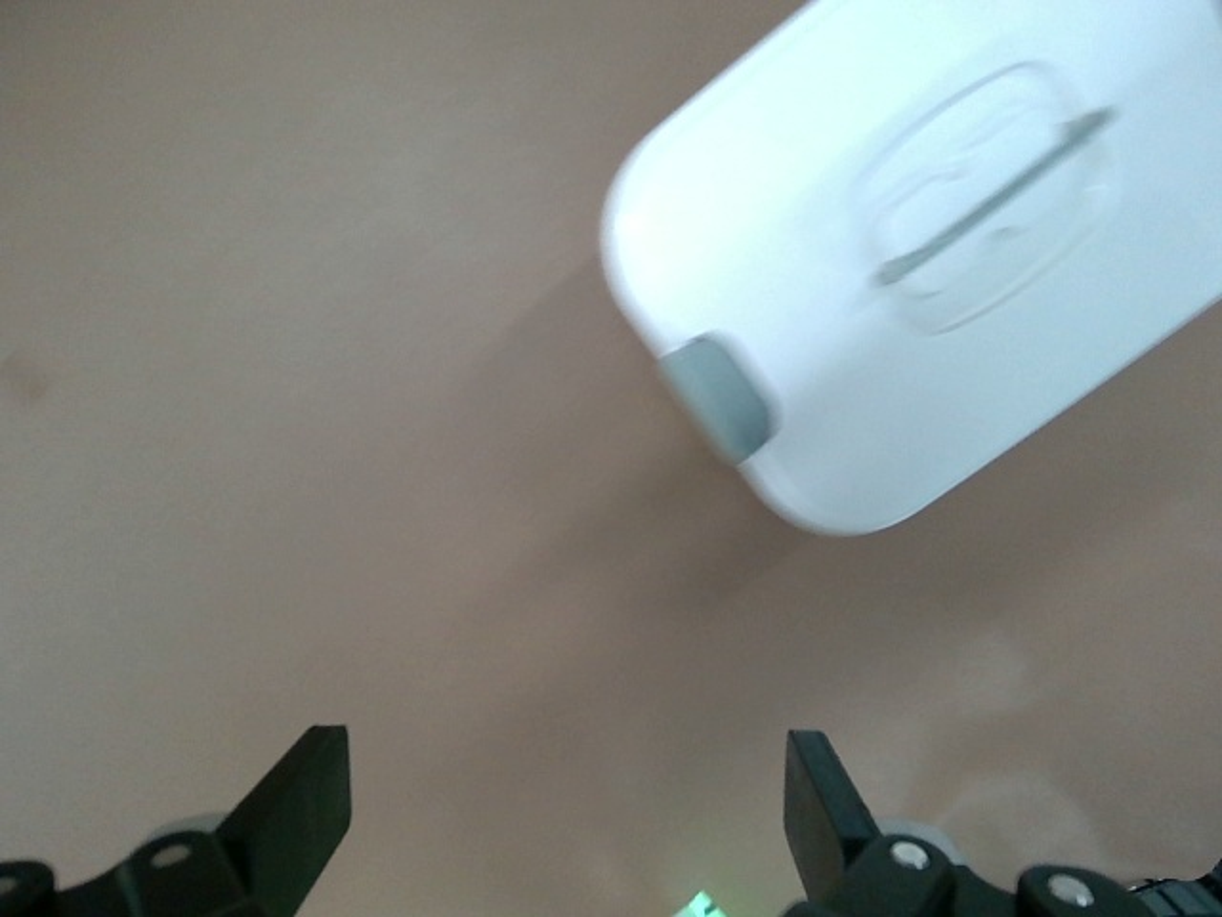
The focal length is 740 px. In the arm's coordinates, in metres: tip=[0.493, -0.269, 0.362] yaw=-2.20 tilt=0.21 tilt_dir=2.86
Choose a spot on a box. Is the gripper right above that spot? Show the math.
Box: at (917, 266)
Where the gripper would land: (563, 410)
Error right in the picture ~ 0.177 m
Error up in the picture ~ 0.097 m
Picture right, in the arm's axes = (cos(yaw), sin(yaw)) = (cos(-2.20), sin(-2.20)) = (-0.589, -0.808)
Picture up, in the arm's axes = (-sin(yaw), cos(yaw)) = (0.808, -0.589)
Move = error right * picture right + error up * picture up = 0.177 * (-0.589, -0.808) + 0.097 * (0.808, -0.589) = (-0.026, -0.200) m
New position = tip + move = (0.493, -0.269) + (-0.026, -0.200) = (0.467, -0.469) m
Length of the move = sqrt((-0.026)**2 + (-0.200)**2) = 0.202 m
Lined up (within 0.02 m)? 0.202 >= 0.02, so no
